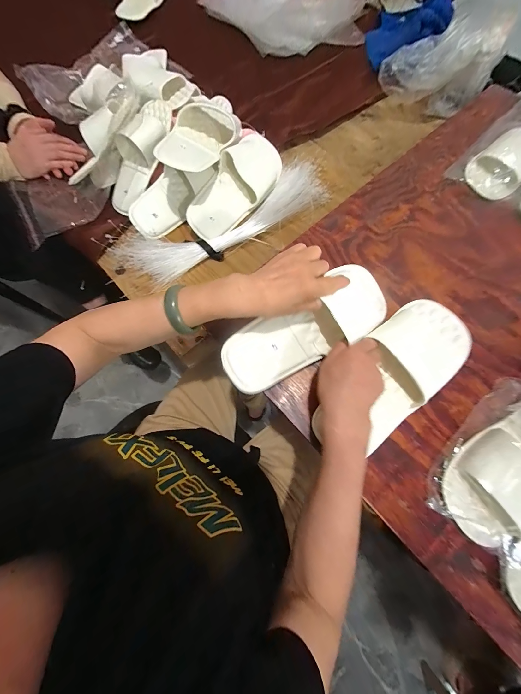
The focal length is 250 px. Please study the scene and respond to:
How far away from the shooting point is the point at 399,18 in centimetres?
72.9

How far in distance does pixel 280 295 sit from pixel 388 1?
4.914ft

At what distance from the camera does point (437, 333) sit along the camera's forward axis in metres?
0.366

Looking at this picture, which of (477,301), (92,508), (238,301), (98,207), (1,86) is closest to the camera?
(92,508)

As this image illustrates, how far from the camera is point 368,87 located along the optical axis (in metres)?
0.664

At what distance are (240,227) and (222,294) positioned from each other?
10.92 inches

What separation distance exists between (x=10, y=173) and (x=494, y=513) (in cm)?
104.0

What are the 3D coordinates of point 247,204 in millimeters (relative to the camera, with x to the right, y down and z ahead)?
(-28, -309, 540)

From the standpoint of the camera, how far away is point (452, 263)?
17.26 inches

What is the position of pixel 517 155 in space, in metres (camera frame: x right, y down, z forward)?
(0.471, -0.350, 0.457)

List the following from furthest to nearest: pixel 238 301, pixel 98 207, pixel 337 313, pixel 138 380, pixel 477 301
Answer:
pixel 138 380
pixel 98 207
pixel 477 301
pixel 337 313
pixel 238 301

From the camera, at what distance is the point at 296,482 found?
453 mm

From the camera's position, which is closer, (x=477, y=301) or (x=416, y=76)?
(x=477, y=301)

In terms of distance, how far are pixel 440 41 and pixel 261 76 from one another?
1.381 ft

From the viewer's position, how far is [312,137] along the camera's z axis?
2.020ft

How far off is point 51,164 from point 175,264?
1.345 feet

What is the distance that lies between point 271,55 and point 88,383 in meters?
1.294

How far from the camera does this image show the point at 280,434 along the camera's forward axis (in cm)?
51.4

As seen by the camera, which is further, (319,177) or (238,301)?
(319,177)

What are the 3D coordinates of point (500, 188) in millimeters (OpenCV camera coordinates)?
(446, -294, 463)

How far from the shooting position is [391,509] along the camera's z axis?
0.317 m

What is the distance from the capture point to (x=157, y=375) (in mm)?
1051

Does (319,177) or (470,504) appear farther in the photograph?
(319,177)
